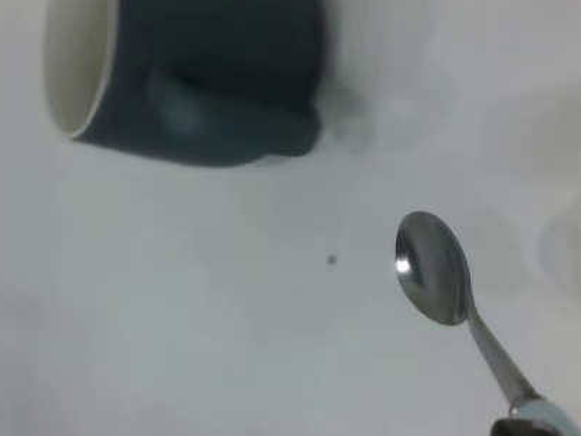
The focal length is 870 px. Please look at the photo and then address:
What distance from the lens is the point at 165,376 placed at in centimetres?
45.0

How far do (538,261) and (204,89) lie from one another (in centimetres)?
12.2

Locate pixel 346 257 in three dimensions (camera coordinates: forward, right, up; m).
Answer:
(0.329, 0.021, -0.015)

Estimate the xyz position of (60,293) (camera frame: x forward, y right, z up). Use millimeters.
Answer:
(581, -155, -51)

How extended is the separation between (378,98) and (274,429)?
5.77 inches

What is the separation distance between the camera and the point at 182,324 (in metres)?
0.436

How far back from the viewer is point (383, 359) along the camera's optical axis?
0.311m

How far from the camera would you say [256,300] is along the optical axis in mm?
380

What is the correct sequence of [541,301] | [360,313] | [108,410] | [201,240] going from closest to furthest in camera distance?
[541,301] → [360,313] → [201,240] → [108,410]

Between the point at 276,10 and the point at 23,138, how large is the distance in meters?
0.383

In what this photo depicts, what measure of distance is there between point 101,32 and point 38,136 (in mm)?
314

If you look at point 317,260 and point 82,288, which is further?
point 82,288

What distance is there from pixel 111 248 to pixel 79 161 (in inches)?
2.98

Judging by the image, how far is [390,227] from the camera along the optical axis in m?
0.310

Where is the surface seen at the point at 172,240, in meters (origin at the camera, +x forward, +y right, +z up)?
(0.446, -0.061, -0.011)

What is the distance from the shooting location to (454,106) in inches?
11.28

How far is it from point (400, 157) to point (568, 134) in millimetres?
68

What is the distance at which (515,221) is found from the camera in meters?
0.265

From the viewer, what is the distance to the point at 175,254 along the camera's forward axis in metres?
0.443

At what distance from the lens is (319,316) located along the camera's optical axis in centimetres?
34.2

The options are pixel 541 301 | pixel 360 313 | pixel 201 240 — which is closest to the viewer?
pixel 541 301

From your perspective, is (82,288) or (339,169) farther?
(82,288)

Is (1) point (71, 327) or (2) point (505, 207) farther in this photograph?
(1) point (71, 327)
